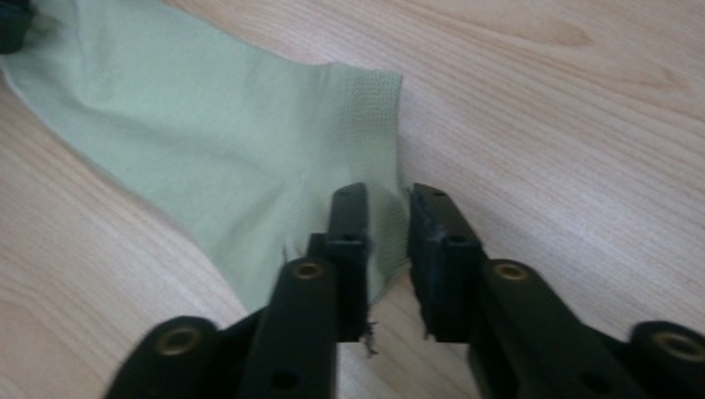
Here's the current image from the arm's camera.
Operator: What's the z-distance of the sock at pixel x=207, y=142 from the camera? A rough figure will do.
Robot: roughly 140 mm
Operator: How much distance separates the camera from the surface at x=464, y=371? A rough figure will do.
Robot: roughly 124 mm
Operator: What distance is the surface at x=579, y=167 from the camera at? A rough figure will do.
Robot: roughly 136 mm
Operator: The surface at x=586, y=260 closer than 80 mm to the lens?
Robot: no
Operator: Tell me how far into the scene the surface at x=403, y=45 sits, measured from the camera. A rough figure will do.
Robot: roughly 152 mm
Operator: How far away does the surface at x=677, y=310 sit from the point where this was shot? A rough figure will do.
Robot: roughly 123 mm
